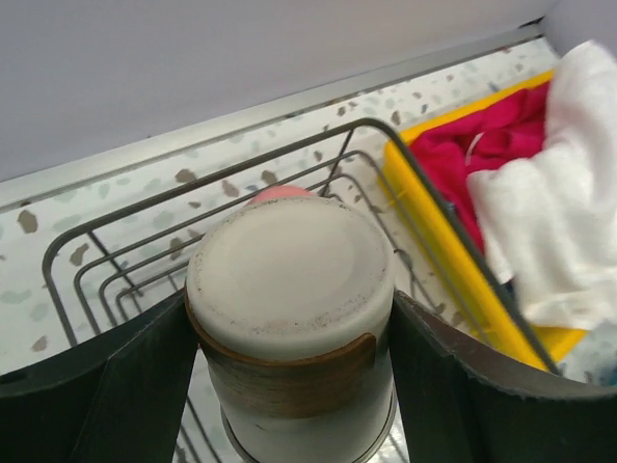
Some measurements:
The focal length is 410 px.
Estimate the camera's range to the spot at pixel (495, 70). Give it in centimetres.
~55.7 centimetres.
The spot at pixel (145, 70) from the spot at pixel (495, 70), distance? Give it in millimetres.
~469 millimetres.
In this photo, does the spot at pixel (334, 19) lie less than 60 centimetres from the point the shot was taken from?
Yes.
